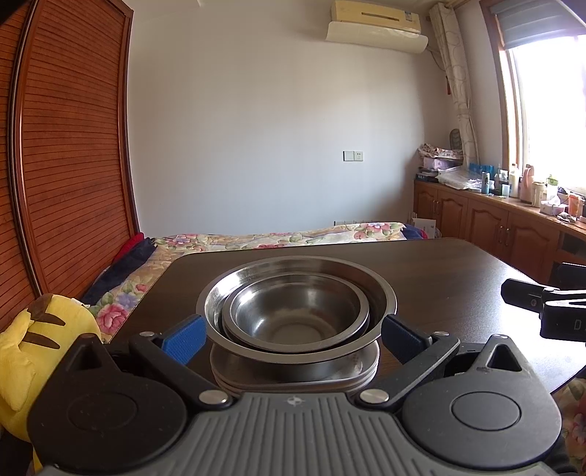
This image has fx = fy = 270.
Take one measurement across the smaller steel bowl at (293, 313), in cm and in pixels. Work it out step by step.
Actual span ≈ 12.5 cm
Edges: (222, 313), (368, 313)
Span in the image = 368 - 222 = 146 px
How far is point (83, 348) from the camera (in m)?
0.074
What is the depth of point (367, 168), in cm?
222.4
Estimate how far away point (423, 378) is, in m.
0.068
